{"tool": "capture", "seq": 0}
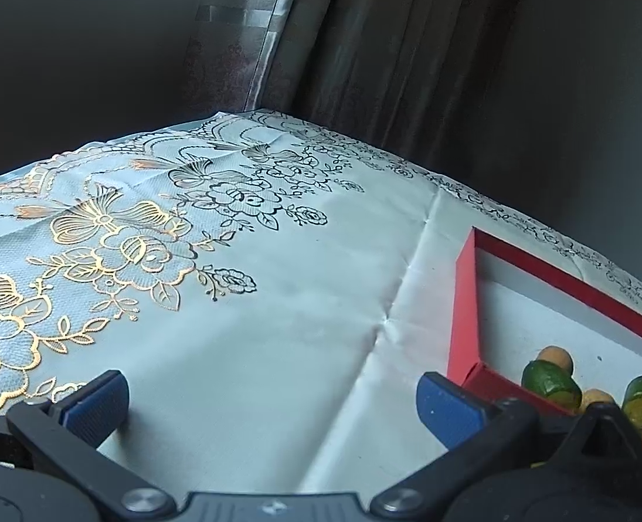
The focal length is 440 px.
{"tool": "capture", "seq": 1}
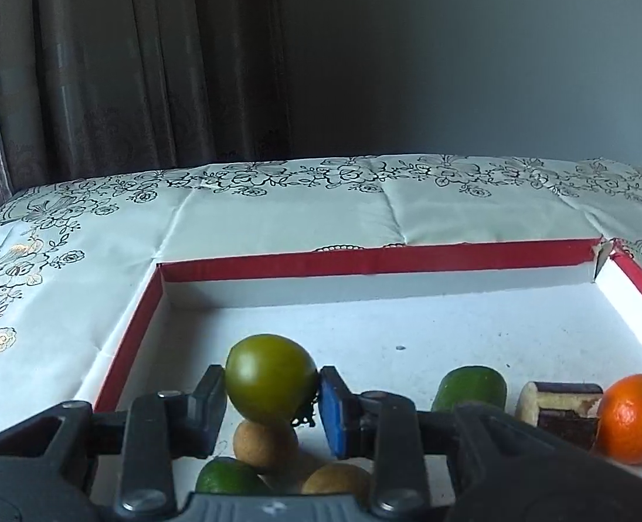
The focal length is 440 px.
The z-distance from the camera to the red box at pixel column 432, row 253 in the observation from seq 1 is 0.262 m.
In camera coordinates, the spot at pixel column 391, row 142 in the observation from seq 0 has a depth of 0.917 m.
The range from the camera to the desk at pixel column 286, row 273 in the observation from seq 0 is 0.254 m.
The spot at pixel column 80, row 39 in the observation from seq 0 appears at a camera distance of 0.538 m.
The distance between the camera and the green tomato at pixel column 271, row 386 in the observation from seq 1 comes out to 0.130 m.
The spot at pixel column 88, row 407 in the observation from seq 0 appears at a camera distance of 0.100 m.
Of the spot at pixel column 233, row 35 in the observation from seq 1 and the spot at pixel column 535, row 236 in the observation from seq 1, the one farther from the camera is the spot at pixel column 233, row 35 in the observation from seq 1.
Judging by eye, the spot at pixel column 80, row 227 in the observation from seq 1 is 0.374 m from the camera.
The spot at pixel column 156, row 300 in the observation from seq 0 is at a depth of 0.197 m.
